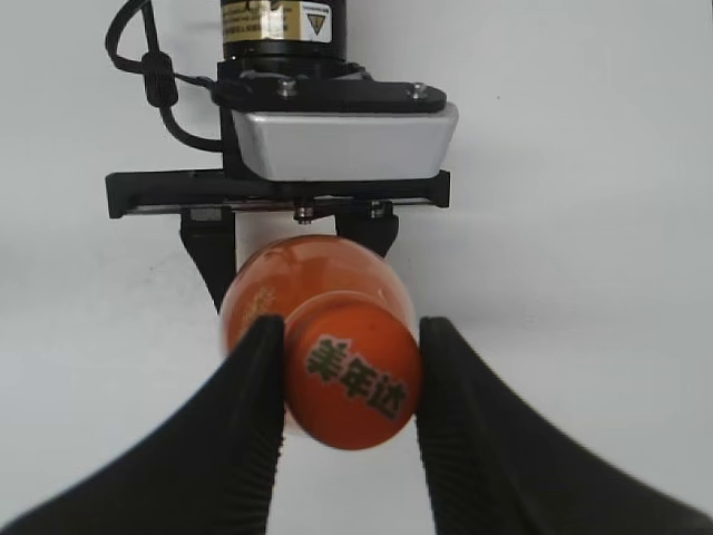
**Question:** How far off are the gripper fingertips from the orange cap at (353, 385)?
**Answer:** 13 millimetres.

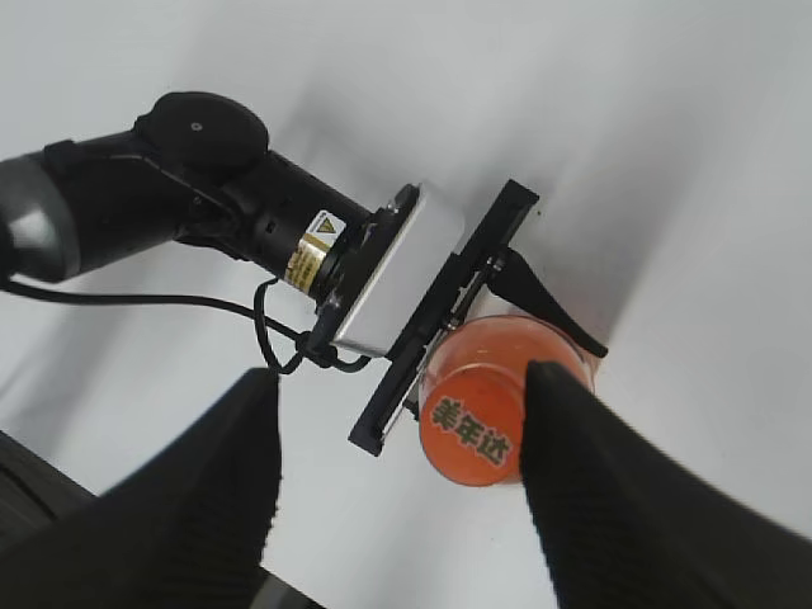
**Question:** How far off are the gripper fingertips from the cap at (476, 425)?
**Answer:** 82 millimetres.

